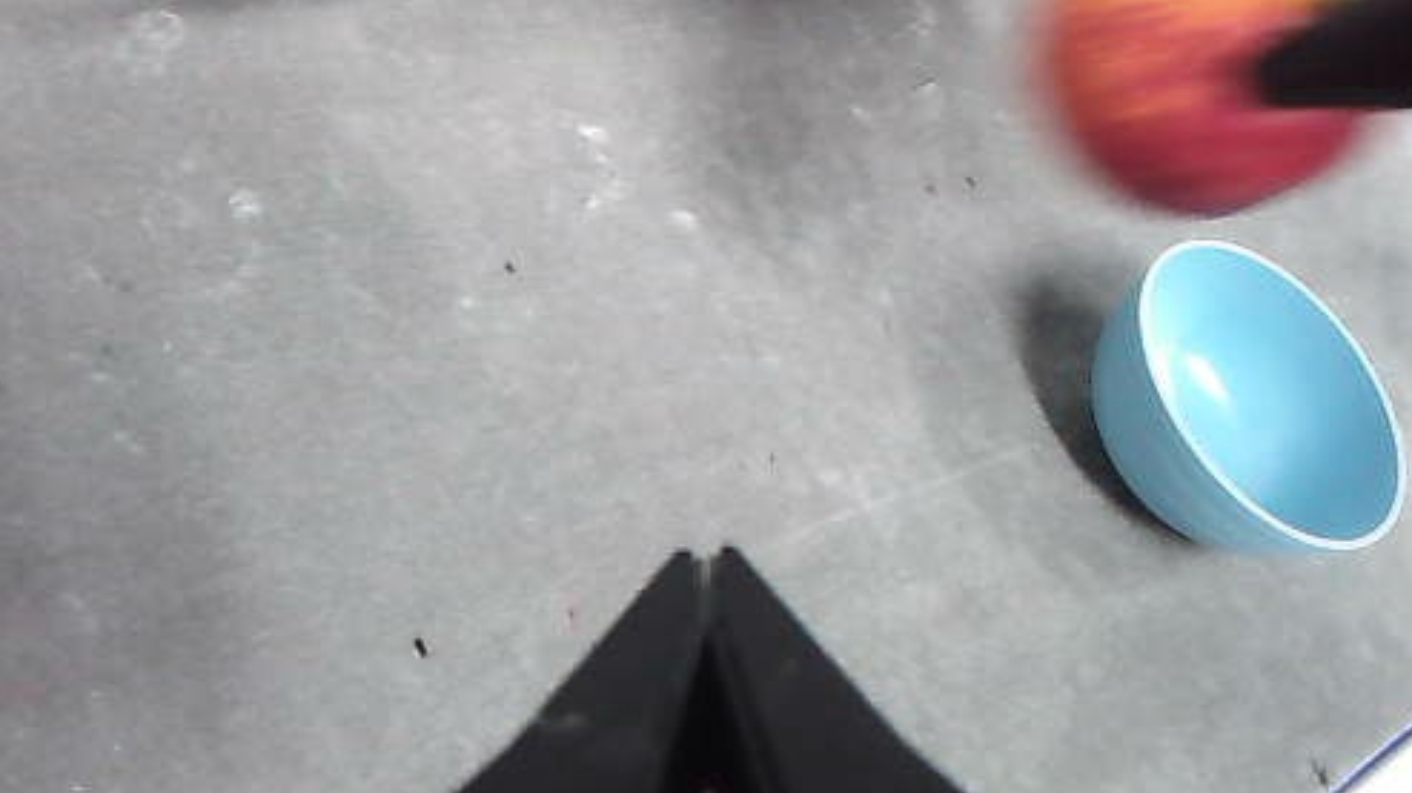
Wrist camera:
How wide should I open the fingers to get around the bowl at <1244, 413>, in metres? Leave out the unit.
0.113

